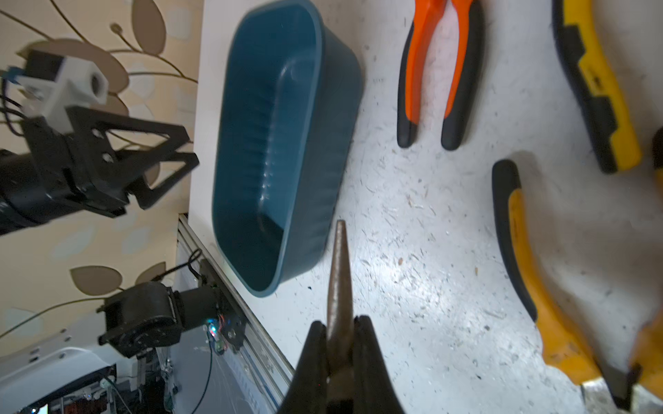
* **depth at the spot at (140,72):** 0.501 metres
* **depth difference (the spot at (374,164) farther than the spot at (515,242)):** 0.079 metres
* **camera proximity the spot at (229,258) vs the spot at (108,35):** the spot at (229,258)
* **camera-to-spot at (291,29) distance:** 0.217 metres
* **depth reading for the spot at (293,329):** 0.294 metres
